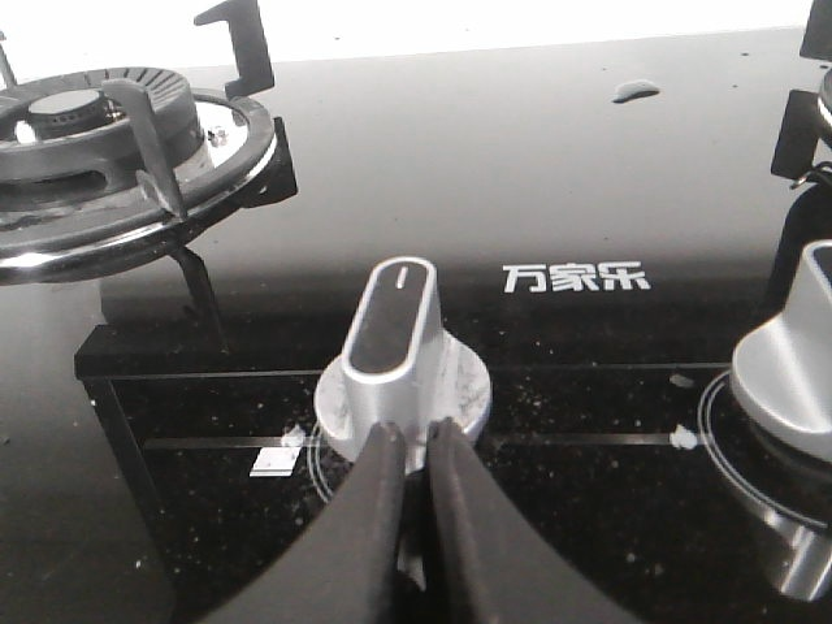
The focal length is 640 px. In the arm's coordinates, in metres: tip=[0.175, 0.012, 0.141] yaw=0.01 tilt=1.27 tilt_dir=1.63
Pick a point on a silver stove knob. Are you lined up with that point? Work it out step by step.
Silver stove knob: pixel (403, 371)
Spot straight below the gripper: (430, 569)
Offset right in the picture ≈ -0.002 m
Offset up in the picture ≈ 0.022 m
Picture right, in the arm's axes = (cos(yaw), sin(yaw)) = (cos(0.01), sin(0.01)) = (1.000, 0.010)
Picture up, in the arm's axes = (-sin(yaw), cos(yaw)) = (-0.010, 1.000)
Move = offset right × picture right + offset up × picture up = -0.002 × (1.000, 0.010) + 0.022 × (-0.010, 1.000) = (-0.002, 0.022) m
Target = tip + move = (0.175, 0.012) + (-0.002, 0.022) = (0.173, 0.034) m
Distance to move = √((-0.002)² + 0.022²) = 0.022 m
Lined up (within 0.02 m)? 0.022 ≥ 0.02, so no
